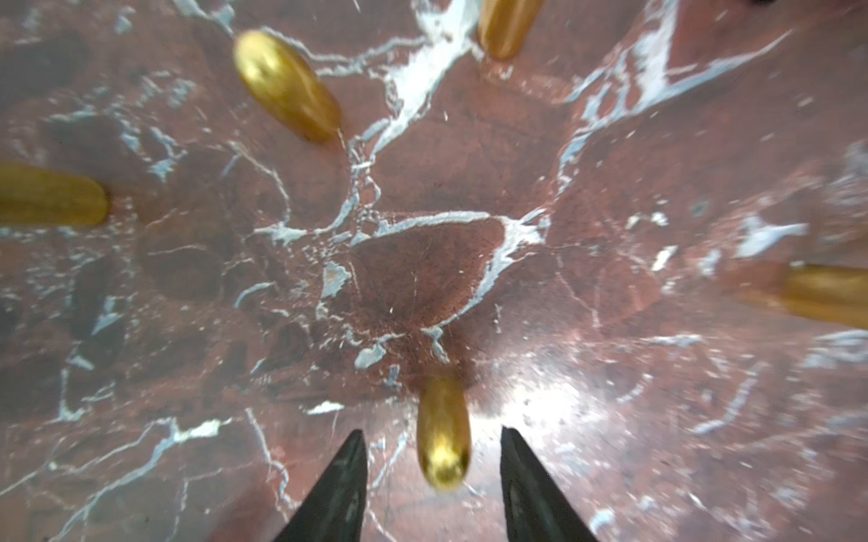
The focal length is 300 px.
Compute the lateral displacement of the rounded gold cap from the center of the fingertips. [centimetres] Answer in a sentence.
My estimate is 0.3 centimetres right.
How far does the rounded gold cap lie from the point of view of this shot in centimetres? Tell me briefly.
Roughly 9.1 centimetres.
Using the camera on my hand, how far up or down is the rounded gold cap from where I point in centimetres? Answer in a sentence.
That's 0.5 centimetres up, gripper frame.
